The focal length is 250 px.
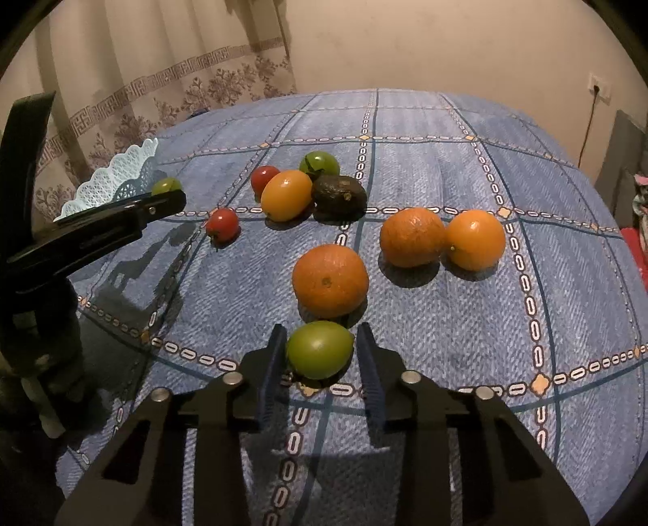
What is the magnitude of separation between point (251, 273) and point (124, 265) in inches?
6.10

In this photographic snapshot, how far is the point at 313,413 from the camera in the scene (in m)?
0.106

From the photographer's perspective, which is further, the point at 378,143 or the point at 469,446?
the point at 378,143

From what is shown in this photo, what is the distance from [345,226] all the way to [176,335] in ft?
0.467

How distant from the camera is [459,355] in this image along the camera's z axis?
10.9 cm

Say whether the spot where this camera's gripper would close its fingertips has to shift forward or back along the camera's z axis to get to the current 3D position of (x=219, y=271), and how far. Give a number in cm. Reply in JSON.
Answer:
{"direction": "forward", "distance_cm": 4.3}

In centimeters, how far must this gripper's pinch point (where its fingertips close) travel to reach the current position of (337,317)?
1.3

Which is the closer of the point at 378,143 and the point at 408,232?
the point at 408,232

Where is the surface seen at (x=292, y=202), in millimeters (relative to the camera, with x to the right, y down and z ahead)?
(-21, -47, 176)

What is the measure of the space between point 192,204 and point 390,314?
22.4cm

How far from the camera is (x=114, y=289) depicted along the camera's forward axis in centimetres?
17.8

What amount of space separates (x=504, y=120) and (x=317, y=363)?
16.60 inches

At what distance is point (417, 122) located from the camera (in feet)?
0.892

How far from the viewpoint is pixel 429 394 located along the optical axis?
0.064 meters

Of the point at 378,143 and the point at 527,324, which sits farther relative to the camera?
the point at 378,143

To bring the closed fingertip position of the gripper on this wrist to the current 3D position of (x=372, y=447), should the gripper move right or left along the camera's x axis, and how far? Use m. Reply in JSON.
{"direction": "right", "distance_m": 0.022}

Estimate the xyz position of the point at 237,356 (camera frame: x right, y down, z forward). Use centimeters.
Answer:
(-4.9, 5.1, 13.0)

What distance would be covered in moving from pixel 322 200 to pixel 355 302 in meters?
0.084

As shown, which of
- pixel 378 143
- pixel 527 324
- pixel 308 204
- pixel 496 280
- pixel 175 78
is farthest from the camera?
pixel 175 78

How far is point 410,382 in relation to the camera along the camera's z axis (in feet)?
0.232

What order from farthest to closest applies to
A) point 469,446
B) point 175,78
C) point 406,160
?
point 175,78, point 406,160, point 469,446

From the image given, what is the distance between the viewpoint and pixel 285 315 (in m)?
0.142

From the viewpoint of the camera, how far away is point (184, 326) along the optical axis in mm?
147

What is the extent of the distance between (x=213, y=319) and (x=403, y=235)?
0.414 feet

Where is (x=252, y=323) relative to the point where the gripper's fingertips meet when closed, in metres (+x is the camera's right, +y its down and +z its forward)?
(-0.043, -0.003, 0.013)

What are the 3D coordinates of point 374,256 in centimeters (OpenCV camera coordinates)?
(3.4, -0.7, 15.8)

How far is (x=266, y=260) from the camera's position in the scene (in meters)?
0.170
